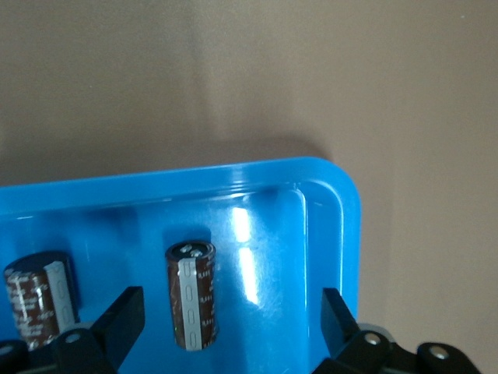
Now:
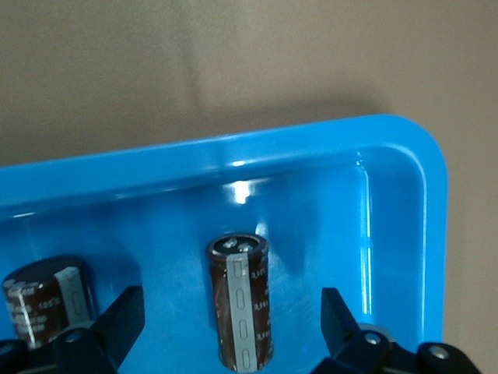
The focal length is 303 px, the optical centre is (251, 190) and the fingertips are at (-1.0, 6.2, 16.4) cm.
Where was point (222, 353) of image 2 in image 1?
[176, 334]
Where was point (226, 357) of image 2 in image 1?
[178, 337]
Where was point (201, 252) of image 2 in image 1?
[164, 253]
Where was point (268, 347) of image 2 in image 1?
[212, 332]
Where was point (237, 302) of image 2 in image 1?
[187, 295]
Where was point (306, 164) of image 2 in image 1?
[253, 189]
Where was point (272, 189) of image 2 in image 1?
[225, 206]
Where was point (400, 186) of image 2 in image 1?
[327, 212]
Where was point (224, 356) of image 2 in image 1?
[177, 336]
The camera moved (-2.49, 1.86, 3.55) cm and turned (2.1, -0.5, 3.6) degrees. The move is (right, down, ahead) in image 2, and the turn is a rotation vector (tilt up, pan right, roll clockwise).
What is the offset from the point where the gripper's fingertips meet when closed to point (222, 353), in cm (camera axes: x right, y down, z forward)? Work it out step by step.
In image 1: (176, 334)
Lens distortion: small
Corrected for the turn = (176, 334) rotated by (-2.1, 0.5, -3.6) degrees = (187, 352)
Shift in x = 187 − 222 = -35 px
Pixels from centre = 187 − 251 = -64 px
Depth = (focal length × move right − pixels from centre × move ahead) ÷ shift = (303 × (-2.49) − (-64) × 3.55) ÷ (-35) = (-754.47 − (-227.2)) ÷ (-35) = -527.27 ÷ (-35) = 15.1 cm
Right of the camera = (x − centre x) × depth ÷ focal length = (222 − 251) × 15.1 ÷ 303 = -1.4 cm
Down from the camera = (y − centre y) × depth ÷ focal length = (353 − 190) × 15.1 ÷ 303 = 8.1 cm
Offset = (right, down, depth) − fingertips = (-1.4, 8.1, 15.1) − (-1.0, 6.2, 16.4) = (-0.4, 1.9, -1.3) cm
Between the fingers? no
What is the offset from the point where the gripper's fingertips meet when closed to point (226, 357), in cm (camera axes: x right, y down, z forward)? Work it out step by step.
In image 1: (178, 337)
Lens distortion: small
Corrected for the turn = (178, 337) rotated by (-2.1, 0.5, -3.6) degrees = (189, 355)
Shift in x = 189 − 226 = -37 px
Pixels from centre = 189 − 251 = -62 px
Depth = (focal length × move right − pixels from centre × move ahead) ÷ shift = (303 × (-2.49) − (-62) × 3.55) ÷ (-37) = (-754.47 − (-220.1)) ÷ (-37) = -534.37 ÷ (-37) = 14.4 cm
Right of the camera = (x − centre x) × depth ÷ focal length = (226 − 251) × 14.4 ÷ 303 = -1.2 cm
Down from the camera = (y − centre y) × depth ÷ focal length = (357 − 190) × 14.4 ÷ 303 = 7.9 cm
Offset = (right, down, depth) − fingertips = (-1.2, 7.9, 14.4) − (-1.0, 6.2, 16.4) = (-0.2, 1.7, -2.0) cm
Between the fingers? maybe
